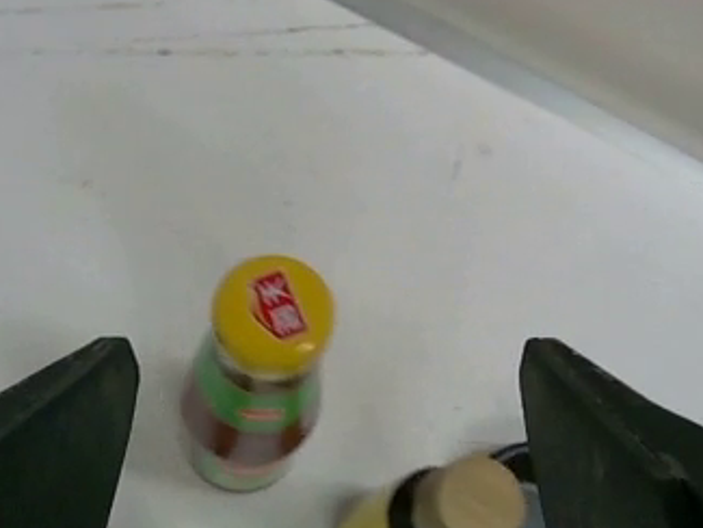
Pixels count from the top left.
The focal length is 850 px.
The actual distance between point <215, 524> and point <373, 83> is close to 0.26 m.
The actual distance between point <273, 459> and point <1, 72> is close to 0.27 m.
The actual distance between point <85, 453> and point <684, 377> is close to 0.39 m.
Along the camera's viewing axis, point <273, 459> is 0.31 m out.
